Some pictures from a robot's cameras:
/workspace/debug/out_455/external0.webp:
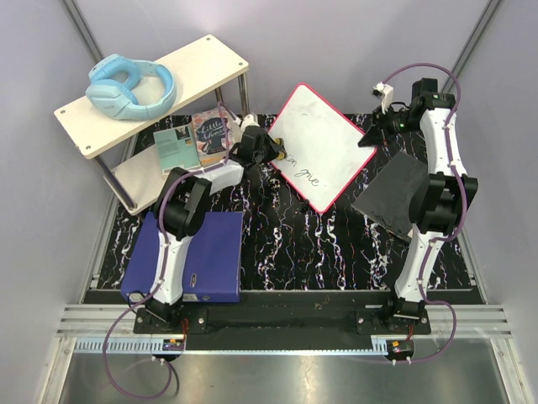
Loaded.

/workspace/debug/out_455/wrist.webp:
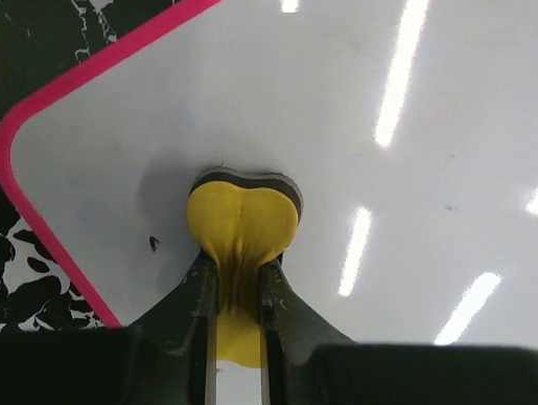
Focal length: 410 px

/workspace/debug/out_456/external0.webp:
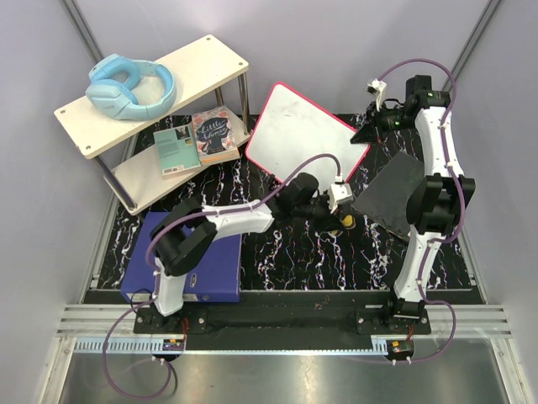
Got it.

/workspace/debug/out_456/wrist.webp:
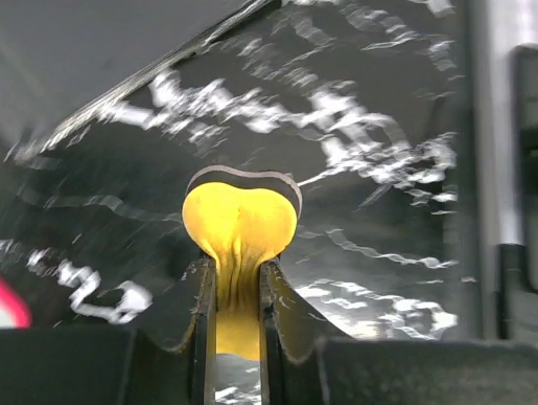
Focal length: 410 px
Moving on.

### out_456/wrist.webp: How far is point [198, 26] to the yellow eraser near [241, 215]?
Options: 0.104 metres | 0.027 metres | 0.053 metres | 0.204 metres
0.204 metres

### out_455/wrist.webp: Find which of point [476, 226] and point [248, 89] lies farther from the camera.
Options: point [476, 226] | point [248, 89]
point [476, 226]

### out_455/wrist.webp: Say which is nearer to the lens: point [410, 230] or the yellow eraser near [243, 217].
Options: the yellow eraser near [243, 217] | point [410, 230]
the yellow eraser near [243, 217]

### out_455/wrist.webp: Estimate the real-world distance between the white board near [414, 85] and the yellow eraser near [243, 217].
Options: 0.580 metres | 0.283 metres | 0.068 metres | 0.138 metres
0.068 metres

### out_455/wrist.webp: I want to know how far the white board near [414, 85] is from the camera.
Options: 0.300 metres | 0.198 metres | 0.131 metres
0.131 metres

